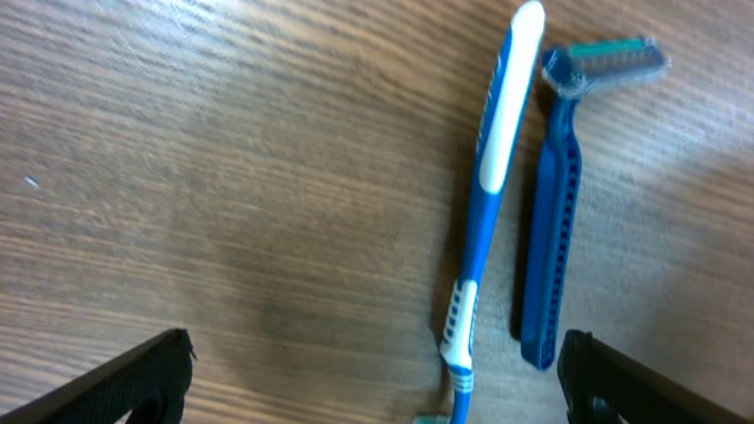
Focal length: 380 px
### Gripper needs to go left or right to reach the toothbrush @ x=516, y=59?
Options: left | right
right

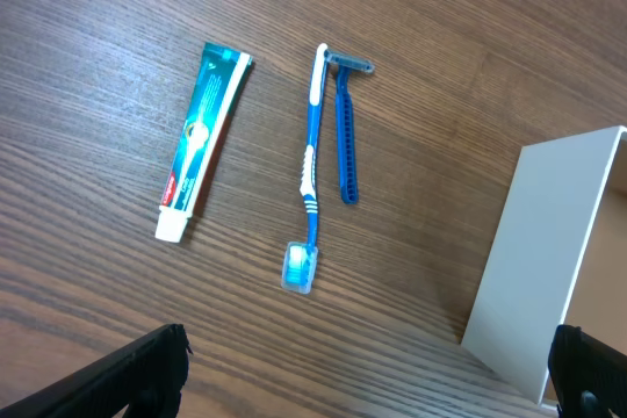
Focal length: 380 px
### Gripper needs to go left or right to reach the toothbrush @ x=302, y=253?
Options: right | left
left

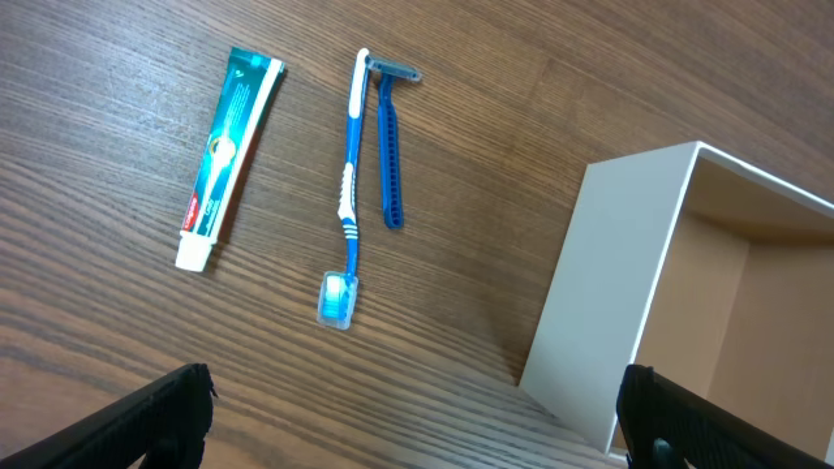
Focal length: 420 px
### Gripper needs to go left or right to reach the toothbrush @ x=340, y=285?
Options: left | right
left

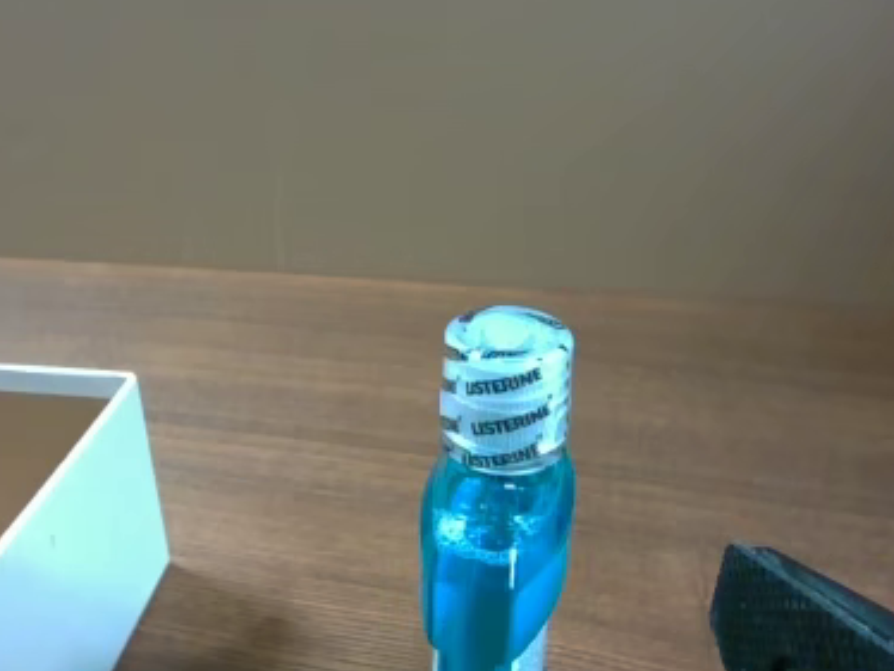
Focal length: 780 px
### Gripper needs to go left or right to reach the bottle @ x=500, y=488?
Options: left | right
right

